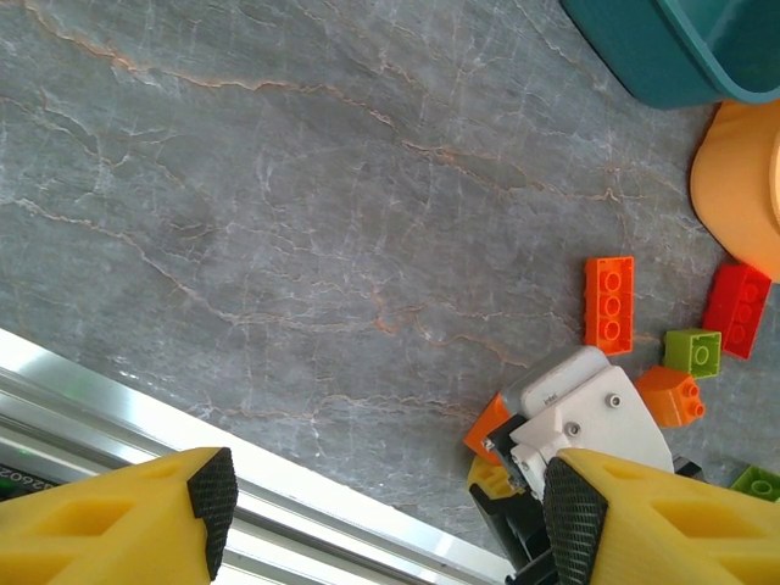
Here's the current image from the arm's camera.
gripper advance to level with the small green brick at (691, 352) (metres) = 0.211
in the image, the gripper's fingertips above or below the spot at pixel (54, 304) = below
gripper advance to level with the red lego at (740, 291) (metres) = 0.242
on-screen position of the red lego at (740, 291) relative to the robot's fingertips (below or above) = above
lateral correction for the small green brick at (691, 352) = right
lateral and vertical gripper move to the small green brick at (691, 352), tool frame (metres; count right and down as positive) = (0.207, 0.107)
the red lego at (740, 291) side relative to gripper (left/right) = right
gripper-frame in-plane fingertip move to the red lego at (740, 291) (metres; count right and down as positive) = (0.251, 0.075)
